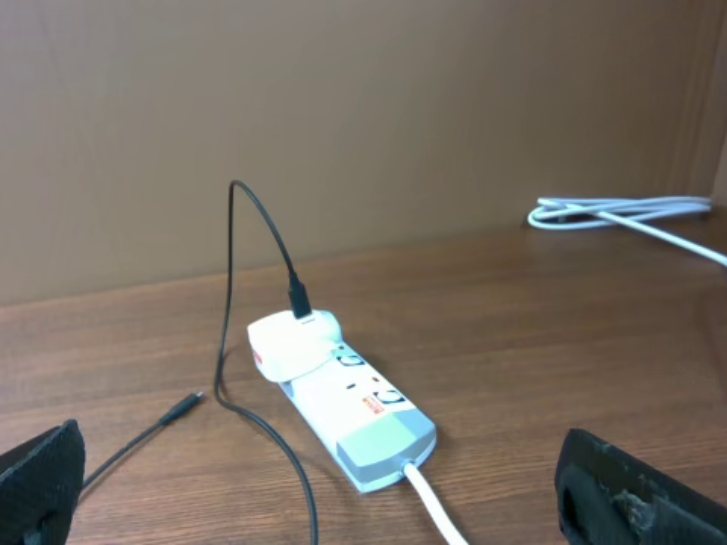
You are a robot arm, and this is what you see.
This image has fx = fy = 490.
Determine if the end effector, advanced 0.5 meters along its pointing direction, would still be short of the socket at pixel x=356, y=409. no
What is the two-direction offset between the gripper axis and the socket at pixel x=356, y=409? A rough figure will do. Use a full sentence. The in-plane displacement from the gripper axis to the socket at pixel x=356, y=409 amounts to 2 centimeters to the right and 15 centimeters down.
